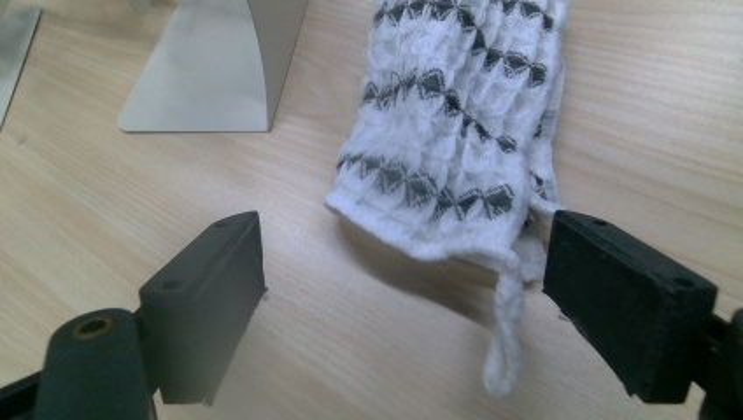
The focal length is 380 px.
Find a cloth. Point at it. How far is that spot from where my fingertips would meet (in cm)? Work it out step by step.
Where the fingertips would meet: pixel (401, 231), depth ≈ 11.2 cm
Cloth: pixel (454, 132), depth ≈ 12.8 cm
Ahead = object depth - fingertip depth = 12.8 - 11.2 = 1.6 cm
Right of the fingertips ≈ 1.9 cm
Down from the fingertips ≈ -3.3 cm
Total distance = √(ahead² + right² + down²) = √(1.6² + 1.9² + (-3.3)²) = 4.1 cm
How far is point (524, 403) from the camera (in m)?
0.12
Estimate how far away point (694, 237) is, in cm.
13.3
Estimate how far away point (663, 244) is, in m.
0.13
